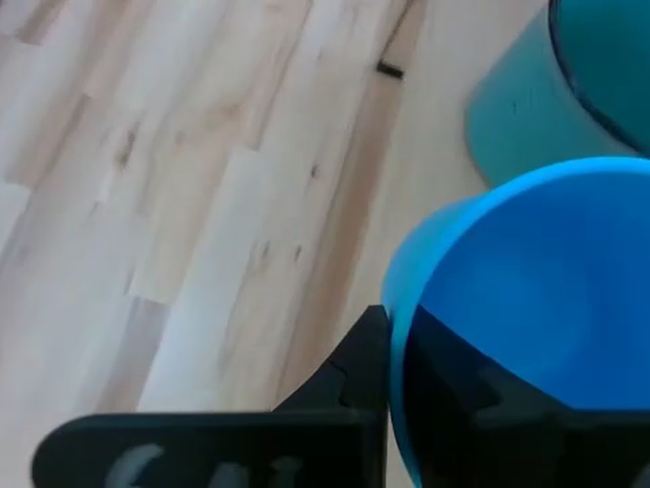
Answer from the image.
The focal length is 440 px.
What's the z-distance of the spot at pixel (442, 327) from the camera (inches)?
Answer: 3.5
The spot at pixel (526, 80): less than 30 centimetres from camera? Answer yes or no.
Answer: Yes
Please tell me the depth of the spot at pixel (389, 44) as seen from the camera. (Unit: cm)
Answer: 45.3
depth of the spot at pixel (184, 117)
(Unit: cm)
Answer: 39.8
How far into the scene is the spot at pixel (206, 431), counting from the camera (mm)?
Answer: 35
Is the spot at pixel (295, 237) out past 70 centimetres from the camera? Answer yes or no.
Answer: No
